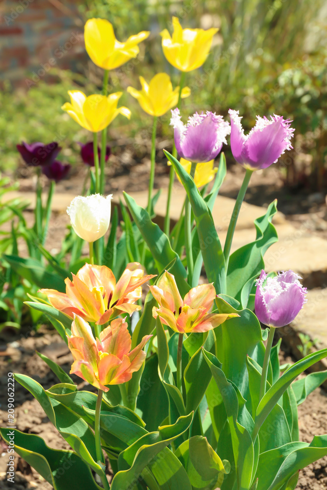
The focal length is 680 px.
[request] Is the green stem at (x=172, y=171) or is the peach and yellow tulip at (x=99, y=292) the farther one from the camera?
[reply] The green stem.
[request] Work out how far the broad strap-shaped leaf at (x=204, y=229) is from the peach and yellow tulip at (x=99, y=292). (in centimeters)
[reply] Roughly 16.5cm.
